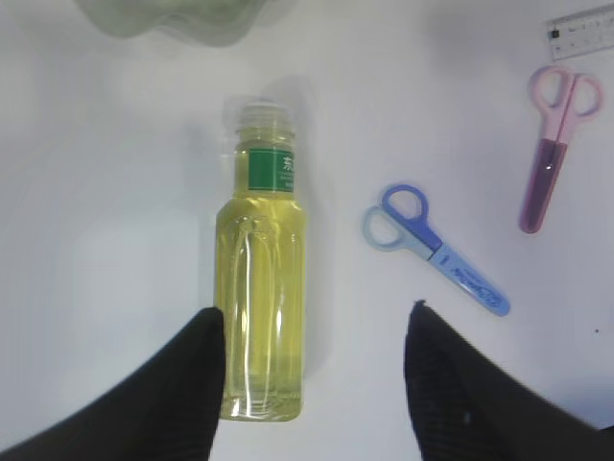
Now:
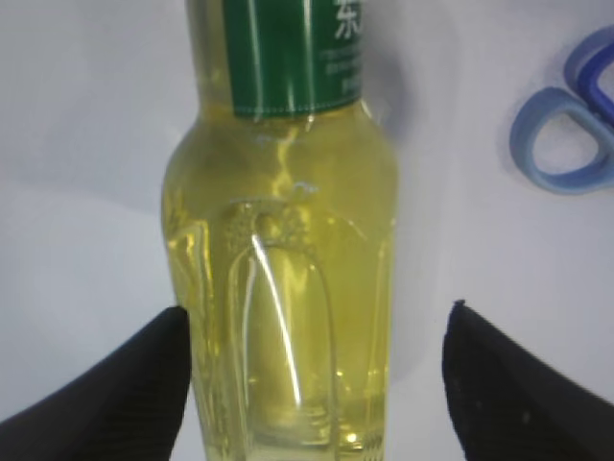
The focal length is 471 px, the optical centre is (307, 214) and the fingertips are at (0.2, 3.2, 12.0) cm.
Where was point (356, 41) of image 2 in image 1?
[291, 172]
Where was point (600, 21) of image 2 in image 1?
[389, 180]
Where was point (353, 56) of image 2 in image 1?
[289, 176]
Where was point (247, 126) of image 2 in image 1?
[251, 193]
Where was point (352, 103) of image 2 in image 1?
[289, 191]
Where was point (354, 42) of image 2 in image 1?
[290, 172]
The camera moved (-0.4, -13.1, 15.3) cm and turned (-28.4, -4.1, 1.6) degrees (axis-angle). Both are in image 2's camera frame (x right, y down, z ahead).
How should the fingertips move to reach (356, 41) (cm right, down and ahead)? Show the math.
Same point in image 1: (291, 172)
Lens distortion: small
Without the rotation = (291, 172) rotated by (28.4, 4.1, -1.6) degrees = (321, -98)
Parallax in y = -98 − 41 = -139 px
Pixels from centre = -98 − 214 = -312 px
Depth = (focal length × move down − pixels from centre × move ahead) / parallax = (471 × (-13.1) − (-312) × 15.3) / (-139) = (-6170.1 − (-4773.6)) / (-139) = -1396.5 / (-139) = 10.0 cm
Right of the camera = (x − centre x) × depth / focal length = (356 − 307) × 10.0 / 471 = 1.0 cm
Down from the camera = (y − centre y) × depth / focal length = (41 − 214) × 10.0 / 471 = -3.7 cm
From the fingertips = (right, down, depth) − fingertips = (1.0, -3.7, 10.0) − (0.2, 3.2, 12.0) = (0.8, -6.9, -2.0) cm
If I closed now, would that point be between the fingertips? no
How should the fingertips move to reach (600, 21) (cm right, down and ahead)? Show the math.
Same point in image 1: (389, 180)
Lens distortion: small
Without the rotation = (389, 180) rotated by (28.4, 4.1, -1.6) degrees = (439, -93)
Parallax in x = 439 − 600 = -161 px
Pixels from centre = 439 − 307 = 132 px
Depth = (focal length × move right − pixels from centre × move ahead) / parallax = (471 × (-0.4) − 132 × 15.3) / (-161) = (-188.4 − 2019.6) / (-161) = -2208 / (-161) = 13.7 cm
Right of the camera = (x − centre x) × depth / focal length = (600 − 307) × 13.7 / 471 = 8.5 cm
Down from the camera = (y − centre y) × depth / focal length = (21 − 214) × 13.7 / 471 = -5.6 cm
From the fingertips = (right, down, depth) − fingertips = (8.5, -5.6, 13.7) − (0.2, 3.2, 12.0) = (8.3, -8.8, 1.7) cm
If I closed now, would that point be between the fingertips? no
